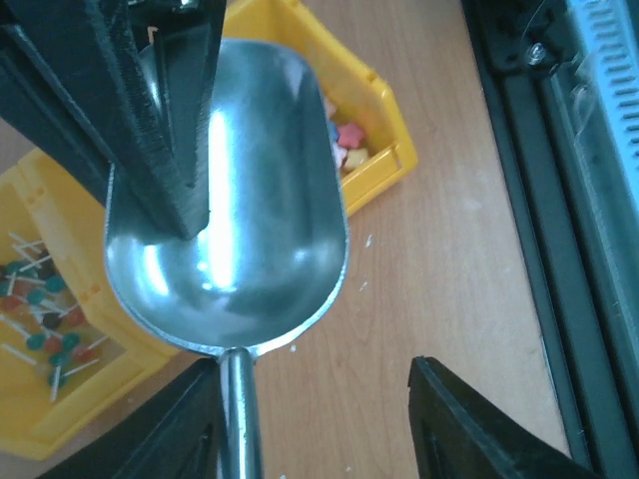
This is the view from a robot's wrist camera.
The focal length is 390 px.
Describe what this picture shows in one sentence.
A shiny metal scoop is held up close to the camera above a wooden surface, with yellow bins of small colorful items behind it.

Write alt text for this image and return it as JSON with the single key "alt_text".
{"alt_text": "Close-up of a metal scoop held by a black gripper over a wooden surface, with yellow bins of small colorful items in the background."}

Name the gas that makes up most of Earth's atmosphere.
Nitrogen

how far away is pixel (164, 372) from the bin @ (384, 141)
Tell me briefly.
I'd say 256mm.

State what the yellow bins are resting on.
A wooden surface

